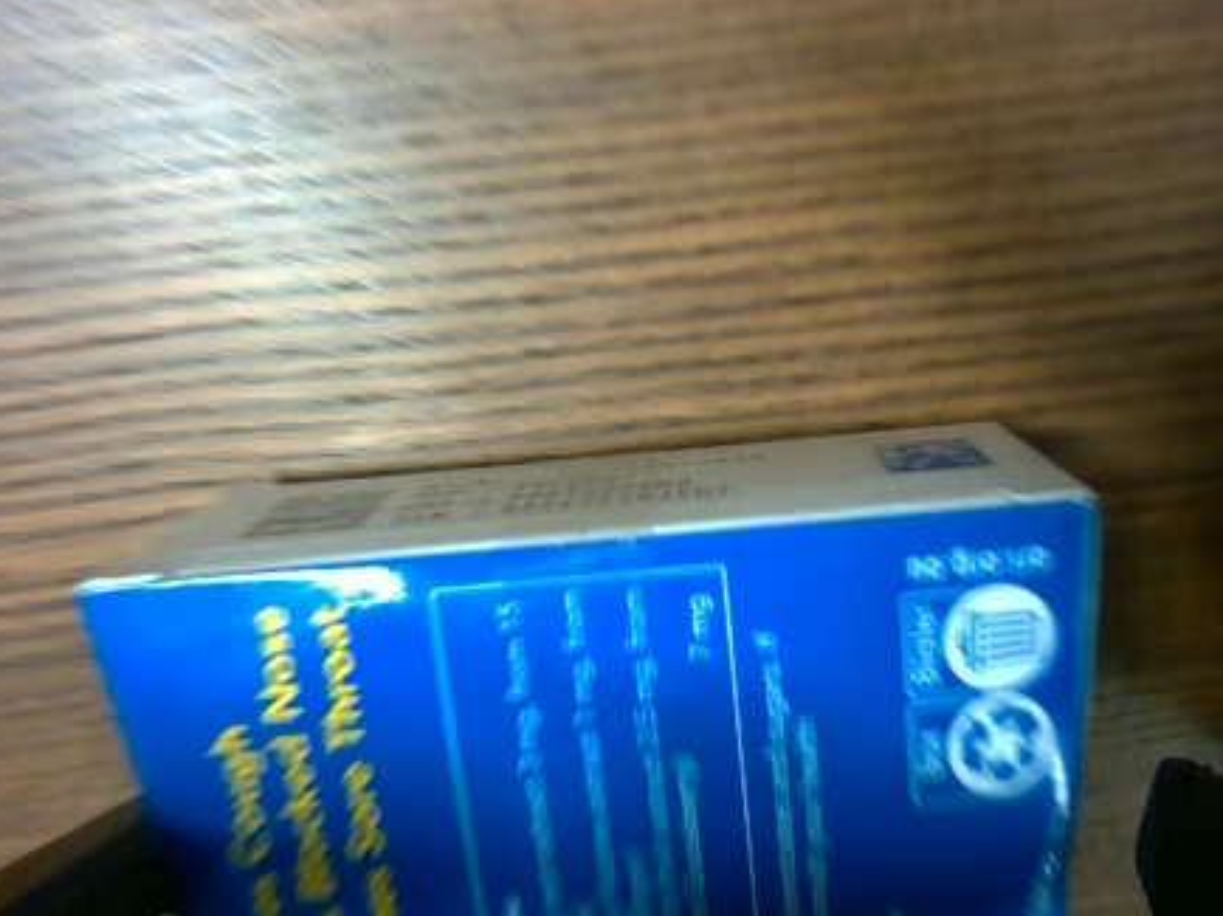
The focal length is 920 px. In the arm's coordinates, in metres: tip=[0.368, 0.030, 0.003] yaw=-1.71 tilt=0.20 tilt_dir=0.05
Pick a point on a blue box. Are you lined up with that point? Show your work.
Blue box: pixel (601, 720)
Going straight down, the gripper lands at: (700, 805)
Error right in the image ~ -0.008 m
Error up in the image ~ 0.019 m
Image right, in the arm's axes = (cos(yaw), sin(yaw)) = (cos(-1.71), sin(-1.71)) = (-0.139, -0.990)
Image up, in the arm's axes = (-sin(yaw), cos(yaw)) = (0.990, -0.139)
Move = error right * image right + error up * image up = -0.008 * (-0.139, -0.990) + 0.019 * (0.990, -0.139) = (0.020, 0.005) m
New position = tip + move = (0.368, 0.030) + (0.020, 0.005) = (0.388, 0.035) m
Length of the move = sqrt(0.020**2 + 0.005**2) = 0.021 m
Lined up (within 0.02 m)? 0.021 >= 0.02, so no
